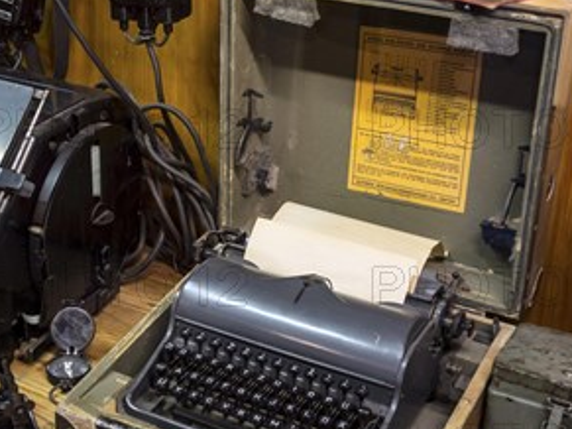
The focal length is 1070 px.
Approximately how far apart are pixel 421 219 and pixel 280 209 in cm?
21

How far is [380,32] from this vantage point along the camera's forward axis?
4.93 ft

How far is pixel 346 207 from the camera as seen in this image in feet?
5.31

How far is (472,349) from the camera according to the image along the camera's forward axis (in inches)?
56.5

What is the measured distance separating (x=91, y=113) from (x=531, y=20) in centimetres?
58

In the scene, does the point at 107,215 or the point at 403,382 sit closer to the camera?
the point at 403,382

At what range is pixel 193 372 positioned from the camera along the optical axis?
1314mm

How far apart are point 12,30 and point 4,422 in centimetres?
59

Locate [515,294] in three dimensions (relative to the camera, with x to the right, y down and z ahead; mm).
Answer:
(304, 105, 1476)

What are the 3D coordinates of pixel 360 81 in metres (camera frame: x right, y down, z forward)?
(0.11, -0.19, 1.54)

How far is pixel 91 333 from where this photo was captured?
1412 millimetres

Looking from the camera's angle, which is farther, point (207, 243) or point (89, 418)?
point (207, 243)

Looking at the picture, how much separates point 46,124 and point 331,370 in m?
0.48

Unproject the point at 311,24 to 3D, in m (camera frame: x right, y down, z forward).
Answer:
(0.03, -0.25, 1.42)

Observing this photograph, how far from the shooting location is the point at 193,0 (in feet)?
5.41

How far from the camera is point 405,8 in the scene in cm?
136

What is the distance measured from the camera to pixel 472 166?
1508 millimetres

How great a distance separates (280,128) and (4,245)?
0.47 metres

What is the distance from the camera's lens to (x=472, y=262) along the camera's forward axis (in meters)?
1.55

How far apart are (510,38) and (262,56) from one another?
0.39 metres

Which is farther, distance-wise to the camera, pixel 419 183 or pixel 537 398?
pixel 419 183
